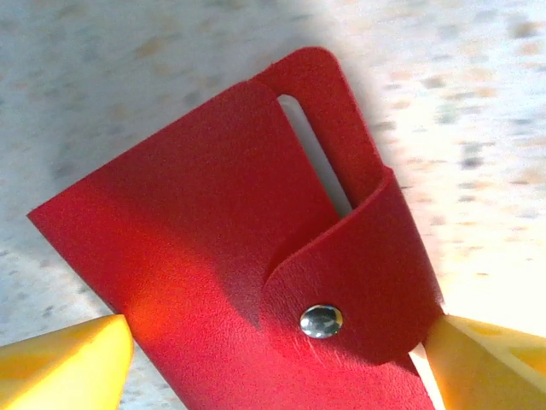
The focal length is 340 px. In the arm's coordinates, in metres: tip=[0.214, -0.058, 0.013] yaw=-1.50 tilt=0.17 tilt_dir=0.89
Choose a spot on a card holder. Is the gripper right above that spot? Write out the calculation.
Card holder: pixel (222, 248)
Where the gripper would land: (279, 332)
Error right in the picture ≈ -0.012 m
Error up in the picture ≈ 0.028 m
Picture right, in the arm's axes = (cos(yaw), sin(yaw)) = (cos(-1.50), sin(-1.50)) = (0.071, -0.997)
Picture up, in the arm's axes = (-sin(yaw), cos(yaw)) = (0.997, 0.071)
Move = error right × picture right + error up × picture up = -0.012 × (0.071, -0.997) + 0.028 × (0.997, 0.071) = (0.027, 0.014) m
New position = tip + move = (0.214, -0.058) + (0.027, 0.014) = (0.241, -0.044) m
Length of the move = √(0.027² + 0.014²) = 0.030 m
Lined up (within 0.02 m)? 0.030 ≥ 0.02, so no
